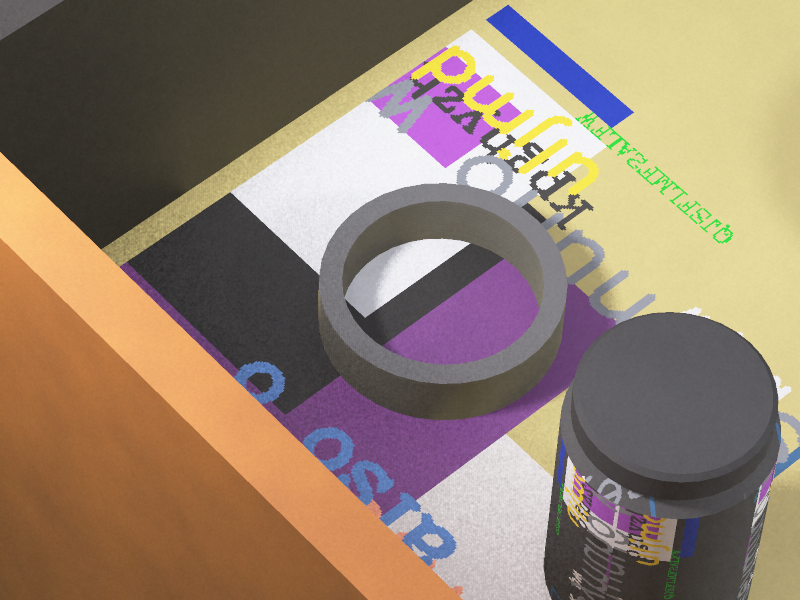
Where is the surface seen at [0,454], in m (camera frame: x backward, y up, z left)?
(-1.170, -0.051, 0.132)

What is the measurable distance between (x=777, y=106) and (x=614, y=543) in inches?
10.87

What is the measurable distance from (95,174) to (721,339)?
0.26 m

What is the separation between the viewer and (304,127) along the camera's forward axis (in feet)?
4.61

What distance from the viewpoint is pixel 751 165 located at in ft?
4.59

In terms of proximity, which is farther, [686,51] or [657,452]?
[686,51]

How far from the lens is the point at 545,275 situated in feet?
4.38

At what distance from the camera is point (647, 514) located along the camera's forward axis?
3.891 feet

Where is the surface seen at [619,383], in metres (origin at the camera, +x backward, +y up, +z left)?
(-1.193, -0.028, -0.074)

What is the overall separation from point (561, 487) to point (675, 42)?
11.03 inches

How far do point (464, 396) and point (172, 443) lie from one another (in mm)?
289

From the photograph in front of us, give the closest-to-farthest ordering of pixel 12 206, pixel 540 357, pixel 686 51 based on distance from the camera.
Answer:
1. pixel 12 206
2. pixel 540 357
3. pixel 686 51

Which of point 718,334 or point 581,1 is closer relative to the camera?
point 718,334

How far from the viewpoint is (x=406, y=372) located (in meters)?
1.31

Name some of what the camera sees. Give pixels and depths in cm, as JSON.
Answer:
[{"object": "jar", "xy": [662, 464], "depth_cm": 117.4}]

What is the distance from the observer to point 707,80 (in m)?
1.43

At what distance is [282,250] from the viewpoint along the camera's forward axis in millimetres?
1369

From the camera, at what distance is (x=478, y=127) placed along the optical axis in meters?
1.41
